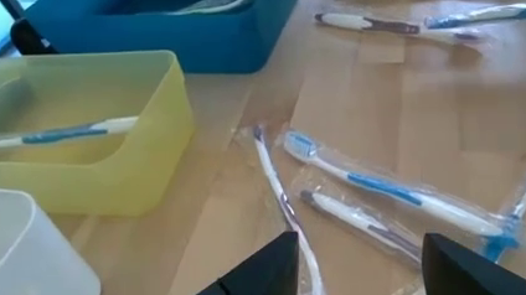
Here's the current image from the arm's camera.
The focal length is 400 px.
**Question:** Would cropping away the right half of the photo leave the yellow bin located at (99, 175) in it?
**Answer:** Yes.

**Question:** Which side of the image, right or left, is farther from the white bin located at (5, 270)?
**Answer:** Right.

